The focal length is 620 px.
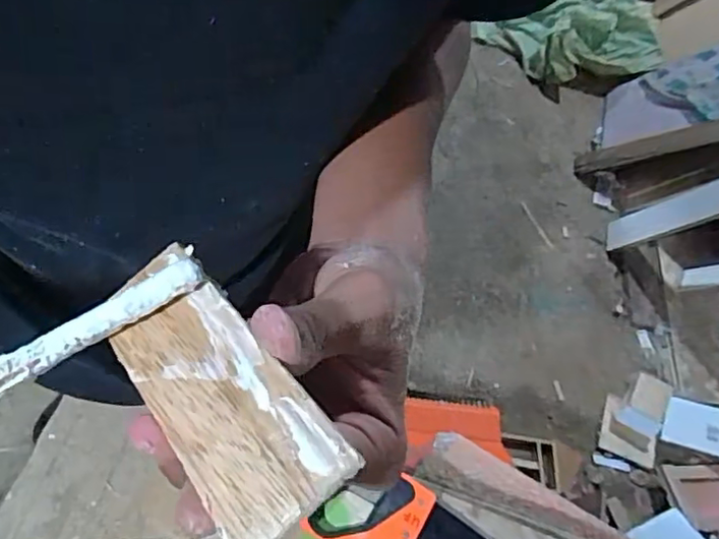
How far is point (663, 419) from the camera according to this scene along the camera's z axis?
1.579m

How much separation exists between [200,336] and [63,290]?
22.9 centimetres

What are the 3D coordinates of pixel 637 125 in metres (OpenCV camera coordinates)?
(0.731, -0.396, 1.828)

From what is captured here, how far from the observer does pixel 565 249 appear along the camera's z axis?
1.769 meters

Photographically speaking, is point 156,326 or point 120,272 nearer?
point 156,326

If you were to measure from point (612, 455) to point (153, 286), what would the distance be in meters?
1.565

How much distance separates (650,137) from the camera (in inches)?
69.60

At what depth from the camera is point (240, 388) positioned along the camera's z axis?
0.171m

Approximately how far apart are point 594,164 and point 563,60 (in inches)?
12.22

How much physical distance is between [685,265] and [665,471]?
1.836 feet

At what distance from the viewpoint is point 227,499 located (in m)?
0.159

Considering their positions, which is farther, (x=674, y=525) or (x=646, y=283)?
(x=646, y=283)

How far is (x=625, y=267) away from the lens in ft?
5.735

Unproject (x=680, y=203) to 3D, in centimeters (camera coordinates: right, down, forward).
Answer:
(76.5, -16.5, 167.2)

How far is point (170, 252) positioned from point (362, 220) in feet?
0.410

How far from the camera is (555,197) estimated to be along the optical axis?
1.807 meters

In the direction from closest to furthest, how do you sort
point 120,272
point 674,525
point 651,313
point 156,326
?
1. point 156,326
2. point 120,272
3. point 674,525
4. point 651,313

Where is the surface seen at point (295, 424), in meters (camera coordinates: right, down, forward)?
(-0.018, 0.040, 0.163)

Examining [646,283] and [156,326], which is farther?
[646,283]

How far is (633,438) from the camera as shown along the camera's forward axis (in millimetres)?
1570

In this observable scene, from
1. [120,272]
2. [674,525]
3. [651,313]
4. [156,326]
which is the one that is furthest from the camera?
[651,313]

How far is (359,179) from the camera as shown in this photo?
32.2 centimetres

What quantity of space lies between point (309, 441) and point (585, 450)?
1540 millimetres
